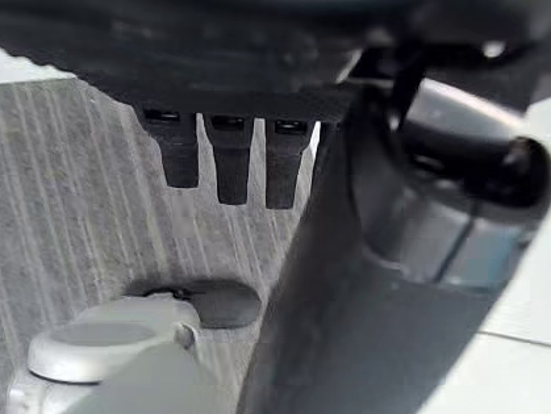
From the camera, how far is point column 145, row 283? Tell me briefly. Its depth is about 58.1 centimeters.
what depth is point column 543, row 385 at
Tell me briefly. About 33.1 centimeters.
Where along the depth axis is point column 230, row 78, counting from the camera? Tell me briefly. About 6.2 centimeters.
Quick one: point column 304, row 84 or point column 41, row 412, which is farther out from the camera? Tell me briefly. I'd go with point column 41, row 412.
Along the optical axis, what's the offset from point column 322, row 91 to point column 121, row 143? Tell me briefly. Approximately 51.7 centimeters.
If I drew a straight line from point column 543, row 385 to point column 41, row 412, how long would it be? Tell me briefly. That's roughly 38.4 centimeters.
